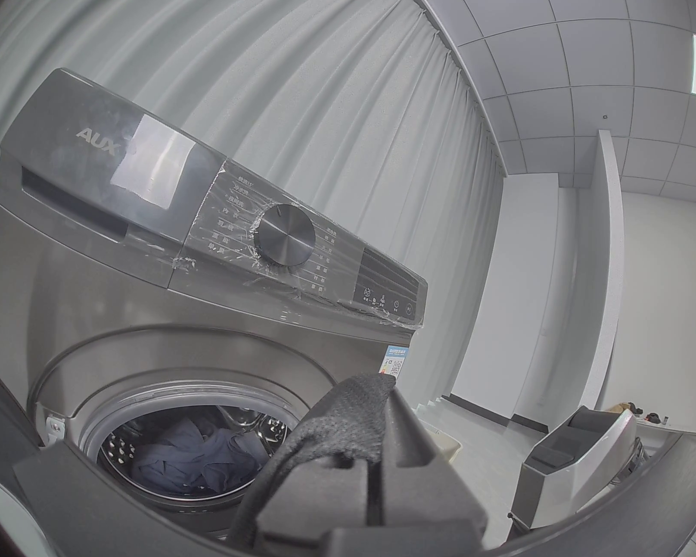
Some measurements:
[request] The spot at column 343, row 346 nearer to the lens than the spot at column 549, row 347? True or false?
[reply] true
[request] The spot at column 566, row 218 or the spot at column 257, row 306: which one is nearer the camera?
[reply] the spot at column 257, row 306
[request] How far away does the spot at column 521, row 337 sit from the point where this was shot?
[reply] roughly 183.7 centimetres
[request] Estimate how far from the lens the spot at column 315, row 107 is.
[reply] roughly 72.0 centimetres
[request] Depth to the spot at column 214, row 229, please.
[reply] roughly 17.1 centimetres
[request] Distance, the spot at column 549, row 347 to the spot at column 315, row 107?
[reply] roughly 275.5 centimetres
